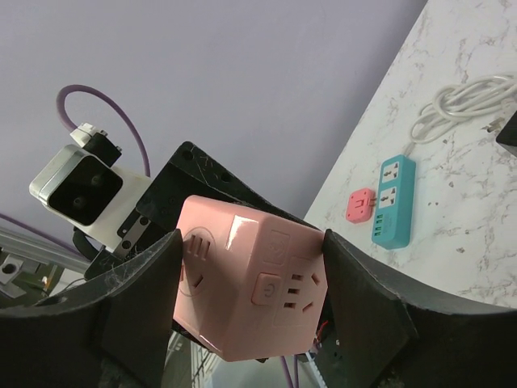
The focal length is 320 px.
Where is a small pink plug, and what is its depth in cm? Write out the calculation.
Pixel: (361, 201)
Endpoints: (357, 222), (364, 188)
Span in the image = sqrt((364 - 357)**2 + (222 - 188)**2) = 35 px
Actual span ~ 6.7 cm
Depth = focal length * actual span / span in the image = 320 * 6.7 / 35 = 61.3 cm
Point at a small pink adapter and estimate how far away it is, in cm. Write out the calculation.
Pixel: (252, 291)
Endpoints: (229, 360), (262, 212)
Span in the image = sqrt((262 - 229)**2 + (360 - 212)**2) = 152 px
Actual span ~ 6.1 cm
Depth = focal length * actual span / span in the image = 320 * 6.1 / 152 = 12.8 cm
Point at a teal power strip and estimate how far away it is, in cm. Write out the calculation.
Pixel: (393, 208)
Endpoints: (389, 249), (401, 155)
Span in the image = sqrt((401 - 389)**2 + (249 - 155)**2) = 95 px
Actual span ~ 16.1 cm
Depth = focal length * actual span / span in the image = 320 * 16.1 / 95 = 54.2 cm
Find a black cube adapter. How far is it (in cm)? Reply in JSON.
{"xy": [506, 137], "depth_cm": 35.0}
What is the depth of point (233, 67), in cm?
73.3
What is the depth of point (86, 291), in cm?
8.2
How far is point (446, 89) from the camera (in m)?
0.500
